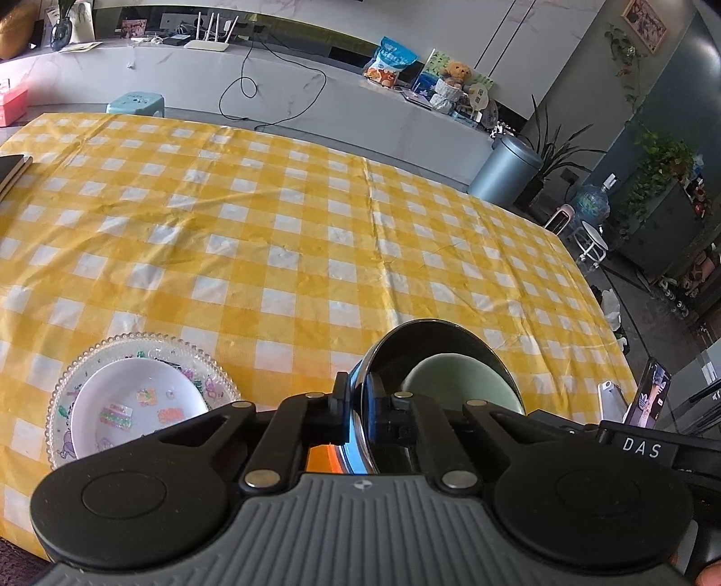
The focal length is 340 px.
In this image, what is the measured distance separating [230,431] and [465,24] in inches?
75.86

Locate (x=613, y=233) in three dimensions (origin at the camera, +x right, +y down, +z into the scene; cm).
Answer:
(180.5, -48.3, 187.6)

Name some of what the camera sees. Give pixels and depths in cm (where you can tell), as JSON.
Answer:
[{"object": "black bowl", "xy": [433, 335], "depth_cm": 19.9}, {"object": "dark book", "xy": [11, 168]}, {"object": "clear beaded plate", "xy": [216, 374]}, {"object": "yellow checked table", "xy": [293, 234], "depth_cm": 36.3}, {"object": "pale green bowl", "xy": [455, 383], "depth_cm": 18.5}, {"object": "white patterned bowl", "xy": [135, 406], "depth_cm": 18.2}]

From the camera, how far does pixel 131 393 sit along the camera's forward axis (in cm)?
18.6

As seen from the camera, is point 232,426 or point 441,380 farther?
point 441,380

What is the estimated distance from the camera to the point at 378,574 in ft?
0.121

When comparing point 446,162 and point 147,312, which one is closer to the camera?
point 147,312

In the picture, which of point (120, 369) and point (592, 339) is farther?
point (592, 339)

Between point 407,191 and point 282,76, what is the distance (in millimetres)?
1126

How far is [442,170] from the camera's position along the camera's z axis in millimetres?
1676

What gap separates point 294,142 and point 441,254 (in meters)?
0.299

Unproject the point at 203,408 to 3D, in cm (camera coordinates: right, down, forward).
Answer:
(-10.3, 7.0, 19.4)

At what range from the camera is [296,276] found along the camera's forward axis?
1.076ft

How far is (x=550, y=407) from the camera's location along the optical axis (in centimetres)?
35.0

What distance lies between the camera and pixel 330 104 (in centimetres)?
134.0

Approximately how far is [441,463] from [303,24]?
182.8cm

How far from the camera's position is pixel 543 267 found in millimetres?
575

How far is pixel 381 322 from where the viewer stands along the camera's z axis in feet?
1.094
